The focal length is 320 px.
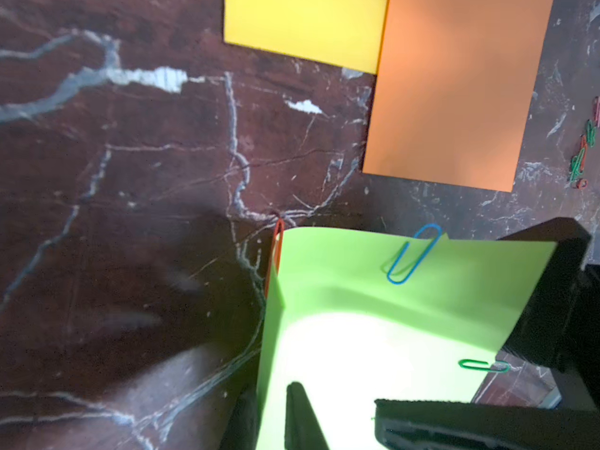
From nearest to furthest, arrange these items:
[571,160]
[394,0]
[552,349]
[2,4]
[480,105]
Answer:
[2,4] → [394,0] → [552,349] → [480,105] → [571,160]

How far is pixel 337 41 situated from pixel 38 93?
9.6 cm

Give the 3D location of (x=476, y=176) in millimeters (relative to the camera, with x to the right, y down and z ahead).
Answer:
(103, -27, 199)

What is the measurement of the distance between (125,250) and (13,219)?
0.027m

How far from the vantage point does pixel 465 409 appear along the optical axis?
9.7cm

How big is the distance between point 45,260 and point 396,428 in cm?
11.3

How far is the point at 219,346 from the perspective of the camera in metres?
0.115

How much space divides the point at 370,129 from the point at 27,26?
0.115 meters

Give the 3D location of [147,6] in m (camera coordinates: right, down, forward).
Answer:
(-0.040, -0.054, 0.079)

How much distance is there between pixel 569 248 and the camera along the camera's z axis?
13.8cm

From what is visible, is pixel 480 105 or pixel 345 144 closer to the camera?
pixel 345 144

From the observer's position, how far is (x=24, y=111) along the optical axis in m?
0.069

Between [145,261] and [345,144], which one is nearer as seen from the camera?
[145,261]

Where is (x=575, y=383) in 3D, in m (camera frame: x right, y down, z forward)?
(0.112, 0.061, 0.144)

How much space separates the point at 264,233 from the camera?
4.60 inches

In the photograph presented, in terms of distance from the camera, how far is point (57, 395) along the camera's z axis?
0.282 feet

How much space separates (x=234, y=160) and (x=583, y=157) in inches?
13.20

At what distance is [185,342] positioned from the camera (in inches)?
4.20

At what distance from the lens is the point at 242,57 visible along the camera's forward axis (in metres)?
0.098

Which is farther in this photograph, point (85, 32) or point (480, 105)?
point (480, 105)

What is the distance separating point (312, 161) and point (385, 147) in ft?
0.132

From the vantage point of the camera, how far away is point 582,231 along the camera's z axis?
5.44 inches

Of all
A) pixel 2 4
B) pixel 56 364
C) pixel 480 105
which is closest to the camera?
pixel 2 4
